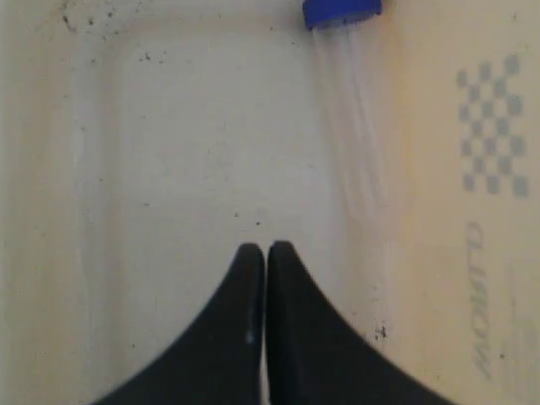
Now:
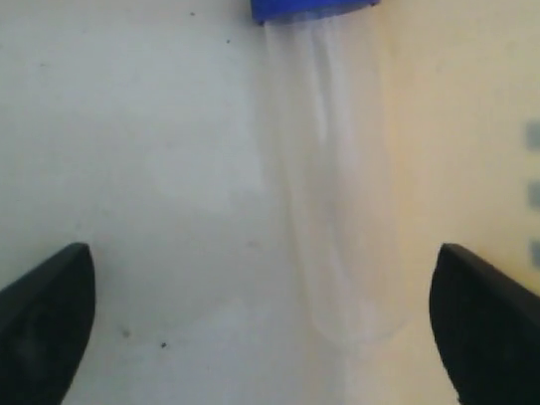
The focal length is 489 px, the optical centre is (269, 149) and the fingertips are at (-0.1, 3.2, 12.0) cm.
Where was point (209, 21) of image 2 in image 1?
[282, 32]
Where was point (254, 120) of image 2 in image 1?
[309, 91]
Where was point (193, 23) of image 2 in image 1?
[273, 34]
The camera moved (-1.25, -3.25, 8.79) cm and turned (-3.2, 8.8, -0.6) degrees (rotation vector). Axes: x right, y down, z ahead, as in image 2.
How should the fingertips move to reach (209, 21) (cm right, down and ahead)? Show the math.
Same point in image 1: (282, 32)
Lens distortion: small
With the camera's turn undone = (282, 32) rotated by (3.2, -8.8, 0.6) degrees = (208, 1)
Disparity in y = 1 - 21 = -20 px
Pixels from centre = 1 - 149 = -148 px
Depth = (focal length * move down - pixels from centre * move ahead) / disparity = (489 * (-3.25) - (-148) * 8.79) / (-20) = (-1589.25 - (-1300.92)) / (-20) = -288.33 / (-20) = 14.4 cm
Right of the camera = (x - centre x) * depth / focal length = (209 - 269) * 14.4 / 489 = -1.8 cm
Down from the camera = (y - centre y) * depth / focal length = (21 - 149) * 14.4 / 489 = -3.8 cm
From the fingertips = (right, down, depth) - fingertips = (-1.8, -3.8, 14.4) - (-0.1, 3.2, 12.0) = (-1.7, -7.0, 2.4) cm
Would closing now pinch that exact spot? no
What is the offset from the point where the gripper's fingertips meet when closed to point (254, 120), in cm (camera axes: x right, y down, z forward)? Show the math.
Same point in image 1: (309, 91)
Lens distortion: small
With the camera's turn undone = (309, 91) rotated by (3.2, -8.8, 0.6) degrees = (235, 63)
Disparity in y = 63 - 120 = -57 px
Pixels from centre = 63 - 149 = -86 px
Depth = (focal length * move down - pixels from centre * move ahead) / disparity = (489 * (-3.25) - (-86) * 8.79) / (-57) = (-1589.25 - (-755.94)) / (-57) = -833.31 / (-57) = 14.6 cm
Right of the camera = (x - centre x) * depth / focal length = (254 - 269) * 14.6 / 489 = -0.4 cm
Down from the camera = (y - centre y) * depth / focal length = (120 - 149) * 14.6 / 489 = -0.9 cm
From the fingertips = (right, down, depth) - fingertips = (-0.4, -0.9, 14.6) - (-0.1, 3.2, 12.0) = (-0.3, -4.1, 2.6) cm
Would closing now pinch that exact spot? no
